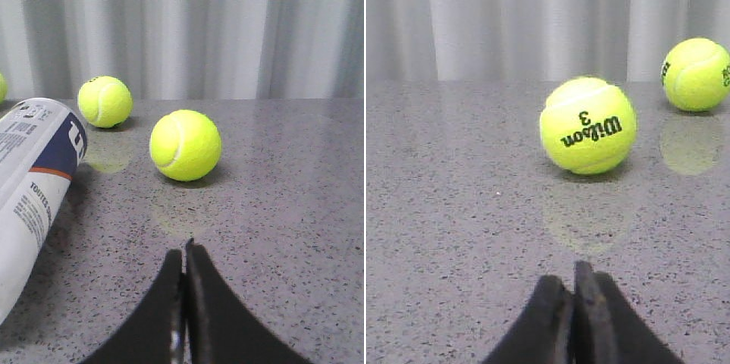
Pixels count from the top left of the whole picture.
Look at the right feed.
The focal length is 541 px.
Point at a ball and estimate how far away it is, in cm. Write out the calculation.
Position in the image: (588, 125)
Endpoints: (539, 126), (636, 126)
Apparent size = 636 − 539 = 97 px
Actual size ≈ 6.7 cm
Distance = focal length × actual size / apparent size = 541 × 6.7 / 97 = 37.4 cm
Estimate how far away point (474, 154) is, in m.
0.434
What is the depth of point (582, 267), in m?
0.220
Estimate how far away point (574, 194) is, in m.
0.363
